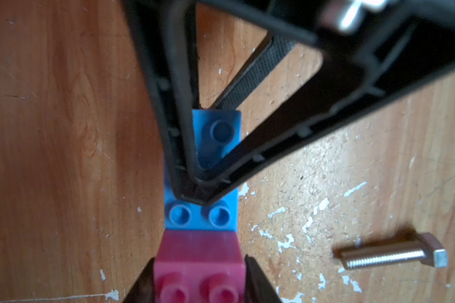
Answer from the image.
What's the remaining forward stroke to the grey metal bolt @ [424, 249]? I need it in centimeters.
4.4 centimeters ahead.

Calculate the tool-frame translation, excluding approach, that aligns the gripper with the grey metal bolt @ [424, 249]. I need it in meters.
Move the gripper 0.169 meters to the right and 0.044 meters down.

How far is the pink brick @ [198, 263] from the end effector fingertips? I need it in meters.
0.028 meters away.

